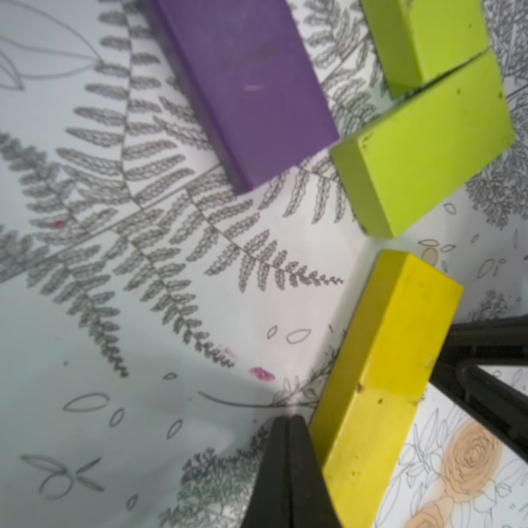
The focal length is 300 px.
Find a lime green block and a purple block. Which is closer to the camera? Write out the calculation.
Lime green block: at (407, 160), depth ≈ 8.5 cm
Purple block: at (231, 42), depth ≈ 6.5 cm
Compare the depths: 6.5 < 8.5
Answer: purple block
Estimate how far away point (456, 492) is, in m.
0.133
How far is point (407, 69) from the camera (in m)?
0.088
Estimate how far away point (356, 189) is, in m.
0.089
